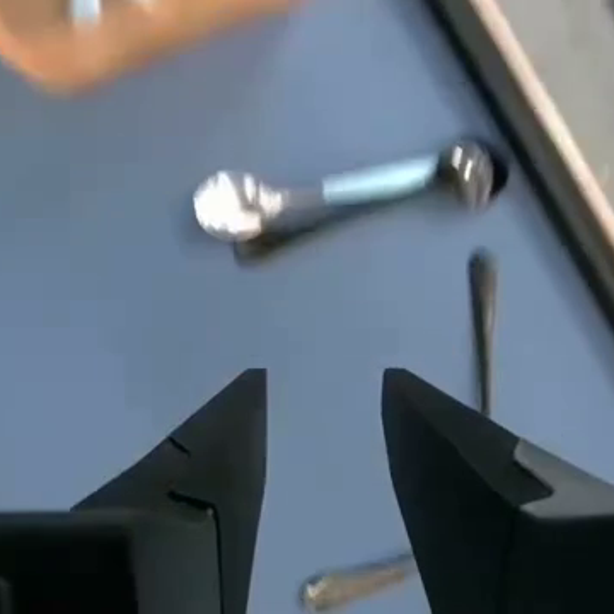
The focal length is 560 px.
Input: Zoomed in at the bottom of this image and scrolling up, which of the silver spoon at <338, 185> or the thin dark handle at <478, 324> comes into view first?
a. the silver spoon
b. the thin dark handle
Output: b
Input: Which horizontal direction in the image must a gripper holding the silver spoon at <338, 185> go to deliver it to the thin dark handle at <478, 324>, right or left?
a. right
b. left
Output: a
Input: After a horizontal flip of the image, would the thin dark handle at <478, 324> sit on the right side of the silver spoon at <338, 185>?
a. no
b. yes
Output: a
